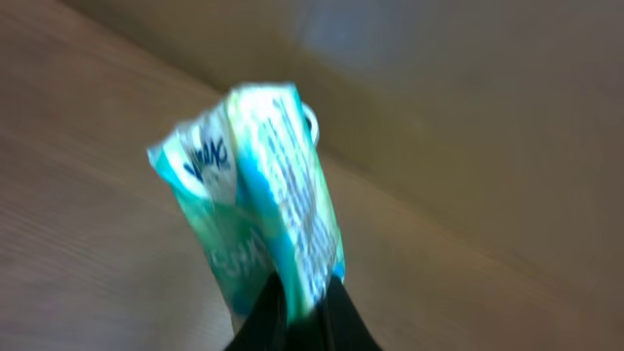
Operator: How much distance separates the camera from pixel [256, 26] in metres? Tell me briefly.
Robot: The depth is 0.312 m.
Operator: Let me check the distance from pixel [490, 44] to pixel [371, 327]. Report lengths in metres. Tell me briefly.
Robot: About 0.290 m apart.
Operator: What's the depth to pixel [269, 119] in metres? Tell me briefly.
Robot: About 0.080 m from the camera.
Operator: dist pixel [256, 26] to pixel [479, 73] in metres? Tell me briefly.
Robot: Looks like 0.210 m.
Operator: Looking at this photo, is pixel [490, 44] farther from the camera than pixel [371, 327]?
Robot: No
